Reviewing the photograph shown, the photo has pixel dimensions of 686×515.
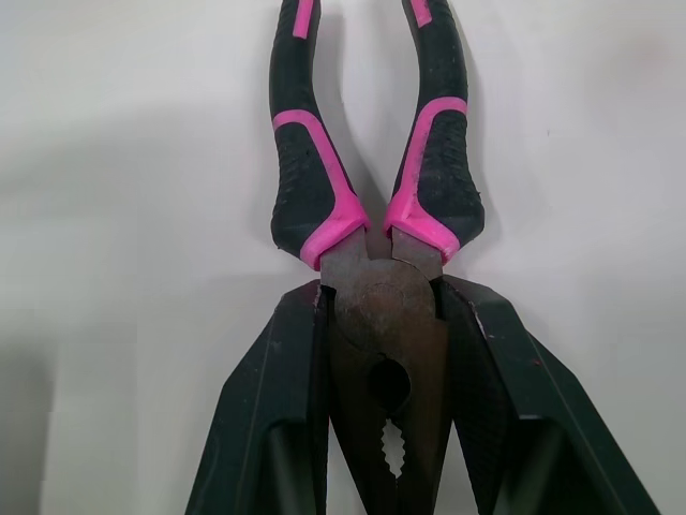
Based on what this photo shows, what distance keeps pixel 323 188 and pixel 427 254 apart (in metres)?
0.03

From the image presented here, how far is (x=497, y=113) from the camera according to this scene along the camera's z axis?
0.12 metres

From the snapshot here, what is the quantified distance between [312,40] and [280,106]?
0.03 metres

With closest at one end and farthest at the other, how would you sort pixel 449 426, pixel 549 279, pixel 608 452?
1. pixel 608 452
2. pixel 449 426
3. pixel 549 279

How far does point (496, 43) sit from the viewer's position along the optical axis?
12.9 cm

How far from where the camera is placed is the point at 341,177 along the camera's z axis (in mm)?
99

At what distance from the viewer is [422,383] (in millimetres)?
79

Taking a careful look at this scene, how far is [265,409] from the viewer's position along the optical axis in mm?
60

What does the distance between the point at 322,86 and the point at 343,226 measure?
62 mm

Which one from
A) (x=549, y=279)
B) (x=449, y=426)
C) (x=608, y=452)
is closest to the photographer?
(x=608, y=452)

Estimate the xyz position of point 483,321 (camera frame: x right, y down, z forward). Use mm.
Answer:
(23, 10, 69)

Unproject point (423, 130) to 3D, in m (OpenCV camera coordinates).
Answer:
(0.019, -0.032, 0.103)

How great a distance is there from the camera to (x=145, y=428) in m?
0.10

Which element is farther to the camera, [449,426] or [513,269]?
[513,269]

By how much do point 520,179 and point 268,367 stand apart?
0.285 ft

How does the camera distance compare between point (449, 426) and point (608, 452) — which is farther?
point (449, 426)

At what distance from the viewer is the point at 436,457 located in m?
0.08

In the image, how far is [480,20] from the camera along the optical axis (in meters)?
0.13

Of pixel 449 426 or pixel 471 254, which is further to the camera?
pixel 471 254

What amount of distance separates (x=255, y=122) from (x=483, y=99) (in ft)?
0.23

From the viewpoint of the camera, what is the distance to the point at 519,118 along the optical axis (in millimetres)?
121

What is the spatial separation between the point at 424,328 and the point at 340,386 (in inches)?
0.77

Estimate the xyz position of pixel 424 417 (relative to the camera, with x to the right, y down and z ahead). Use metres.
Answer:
(0.015, 0.029, 0.077)
